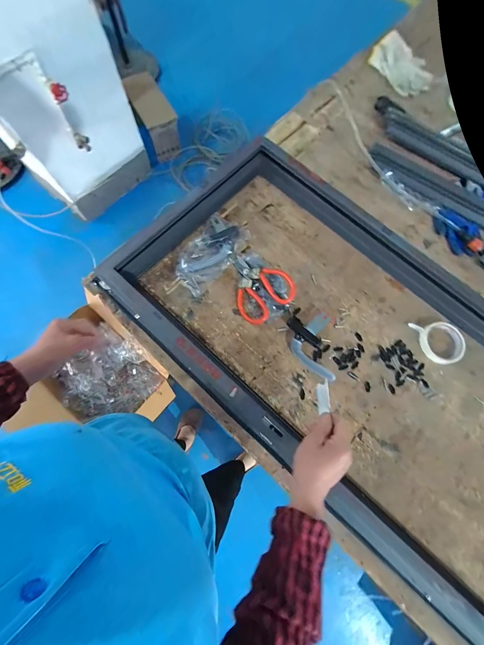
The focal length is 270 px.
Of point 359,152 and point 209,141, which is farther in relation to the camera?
point 209,141

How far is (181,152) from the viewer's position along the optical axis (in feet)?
5.422

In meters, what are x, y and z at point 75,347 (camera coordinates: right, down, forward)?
(-0.279, 0.043, 0.446)

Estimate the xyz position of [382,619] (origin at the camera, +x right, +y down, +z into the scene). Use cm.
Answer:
(59.6, 126.2, 112.8)

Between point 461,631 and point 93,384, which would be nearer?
point 461,631

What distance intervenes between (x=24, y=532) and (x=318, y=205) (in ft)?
2.556

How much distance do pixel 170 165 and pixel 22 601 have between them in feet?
6.352

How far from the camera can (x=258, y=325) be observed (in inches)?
23.75

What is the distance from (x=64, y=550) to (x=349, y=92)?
114.0cm

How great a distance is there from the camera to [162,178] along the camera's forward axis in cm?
169.8

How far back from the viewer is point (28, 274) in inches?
68.60

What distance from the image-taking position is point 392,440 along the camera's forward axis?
55.4cm

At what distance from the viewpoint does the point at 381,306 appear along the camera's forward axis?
2.085ft

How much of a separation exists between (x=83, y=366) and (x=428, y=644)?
6.124ft

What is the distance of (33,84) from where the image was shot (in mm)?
937

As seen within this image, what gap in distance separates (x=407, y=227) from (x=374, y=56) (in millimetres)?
580

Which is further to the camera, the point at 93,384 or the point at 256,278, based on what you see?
the point at 93,384

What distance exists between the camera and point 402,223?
70.4 centimetres

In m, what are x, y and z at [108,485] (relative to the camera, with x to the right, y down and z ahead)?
(-0.125, 0.152, 0.249)

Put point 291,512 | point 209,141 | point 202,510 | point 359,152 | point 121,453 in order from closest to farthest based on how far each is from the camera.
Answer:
point 121,453 < point 291,512 < point 202,510 < point 359,152 < point 209,141

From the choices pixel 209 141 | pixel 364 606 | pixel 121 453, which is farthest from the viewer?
pixel 209 141

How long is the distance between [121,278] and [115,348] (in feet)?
2.302

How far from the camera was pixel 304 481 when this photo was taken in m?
0.368
